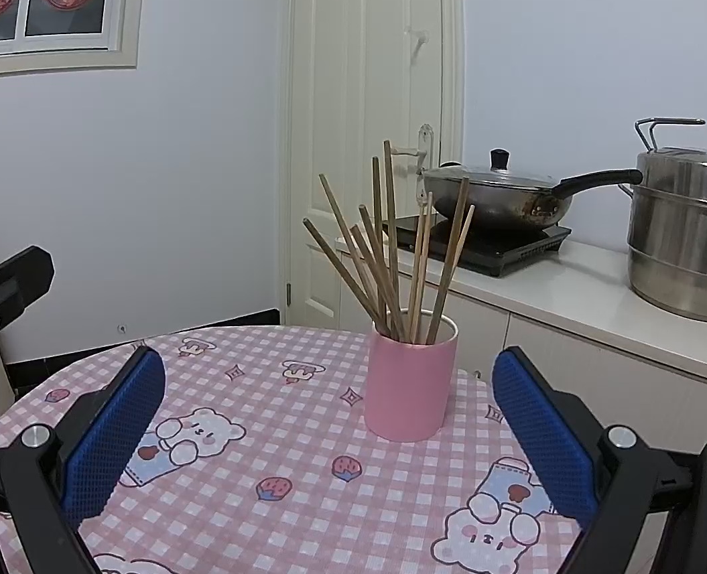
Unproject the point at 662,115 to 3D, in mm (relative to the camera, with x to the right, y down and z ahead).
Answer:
(698, -347, 671)

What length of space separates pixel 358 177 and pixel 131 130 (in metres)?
0.93

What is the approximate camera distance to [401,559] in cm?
25.0

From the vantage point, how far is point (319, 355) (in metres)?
0.54

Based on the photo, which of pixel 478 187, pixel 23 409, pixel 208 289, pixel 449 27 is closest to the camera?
pixel 23 409

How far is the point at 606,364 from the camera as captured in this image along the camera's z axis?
460 millimetres

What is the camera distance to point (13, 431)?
298mm

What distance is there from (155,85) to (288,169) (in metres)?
0.71

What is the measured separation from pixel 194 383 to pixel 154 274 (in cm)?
138.0

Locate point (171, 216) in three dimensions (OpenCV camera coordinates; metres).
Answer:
(-0.769, -0.288, 1.620)

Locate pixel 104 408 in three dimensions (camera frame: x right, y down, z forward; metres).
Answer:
(-0.055, 0.029, 0.079)

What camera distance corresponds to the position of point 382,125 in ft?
4.33

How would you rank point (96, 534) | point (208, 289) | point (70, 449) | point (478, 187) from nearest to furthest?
point (70, 449), point (96, 534), point (478, 187), point (208, 289)

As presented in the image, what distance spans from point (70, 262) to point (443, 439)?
159.9 centimetres

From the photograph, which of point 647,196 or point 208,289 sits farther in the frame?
point 208,289

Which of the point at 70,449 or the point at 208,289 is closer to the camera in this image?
the point at 70,449

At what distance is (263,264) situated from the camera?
1.97 meters

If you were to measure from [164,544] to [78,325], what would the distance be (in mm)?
1603

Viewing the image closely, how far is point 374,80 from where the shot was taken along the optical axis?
1.30m

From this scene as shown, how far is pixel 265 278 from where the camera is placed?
200.6cm

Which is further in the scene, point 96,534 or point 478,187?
point 478,187

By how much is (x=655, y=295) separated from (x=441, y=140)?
80.4 centimetres

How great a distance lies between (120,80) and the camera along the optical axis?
4.241ft
